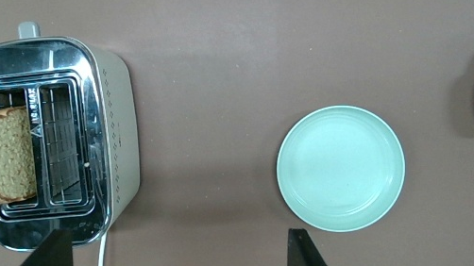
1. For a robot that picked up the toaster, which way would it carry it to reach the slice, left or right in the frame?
Left.
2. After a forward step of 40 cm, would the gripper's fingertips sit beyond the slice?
Yes.
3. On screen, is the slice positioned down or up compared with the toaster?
Down.
